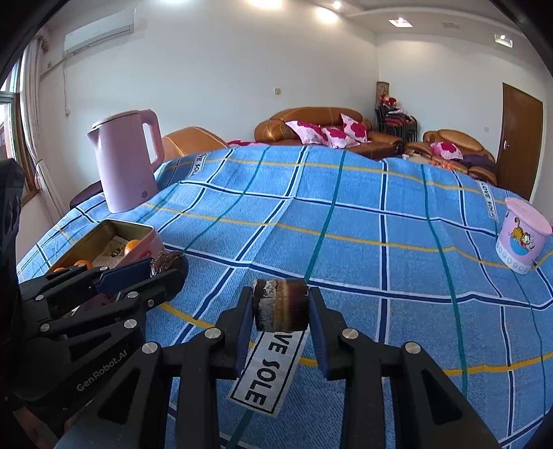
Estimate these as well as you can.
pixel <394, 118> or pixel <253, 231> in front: pixel <253, 231>
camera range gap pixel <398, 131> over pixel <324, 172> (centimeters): 252
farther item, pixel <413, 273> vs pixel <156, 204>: pixel <156, 204>
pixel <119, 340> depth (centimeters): 6
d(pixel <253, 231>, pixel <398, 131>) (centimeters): 377
